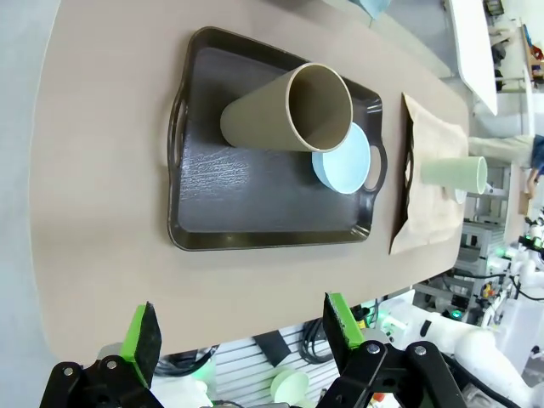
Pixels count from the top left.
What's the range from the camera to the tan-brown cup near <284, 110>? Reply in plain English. I'd estimate 10.1 inches.
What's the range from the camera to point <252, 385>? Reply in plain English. I'd estimate 26.8 inches.
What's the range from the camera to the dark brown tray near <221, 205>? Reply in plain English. I'd estimate 16.2 inches.
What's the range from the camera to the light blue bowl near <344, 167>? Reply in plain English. I'd estimate 18.2 inches.
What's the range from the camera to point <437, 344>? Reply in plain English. I'd estimate 31.6 inches.
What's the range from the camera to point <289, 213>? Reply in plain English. I'd estimate 18.9 inches.
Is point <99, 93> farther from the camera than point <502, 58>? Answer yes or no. No.
